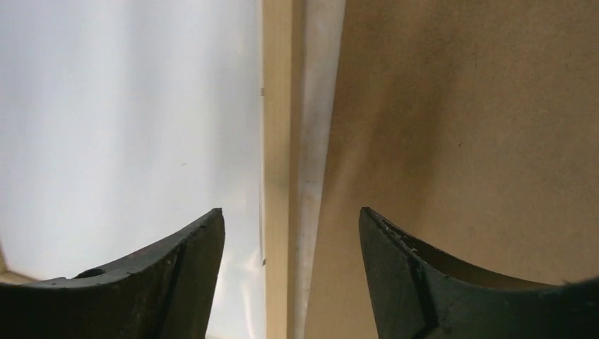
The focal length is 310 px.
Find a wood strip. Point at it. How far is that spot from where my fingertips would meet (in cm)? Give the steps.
Where the fingertips would meet: pixel (291, 213), depth ≈ 14.9 cm
Wood strip: pixel (277, 130), depth ≈ 17.4 cm
Ahead = object depth - fingertip depth = 17.4 - 14.9 = 2.5 cm
Right of the fingertips ≈ -0.8 cm
Down from the fingertips ≈ -4.4 cm
Total distance = sqrt(ahead^2 + right^2 + down^2) = sqrt(2.5^2 + (-0.8)^2 + (-4.4)^2) = 5.1 cm
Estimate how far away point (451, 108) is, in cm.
14.1
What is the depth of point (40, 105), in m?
0.237
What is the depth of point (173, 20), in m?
0.177
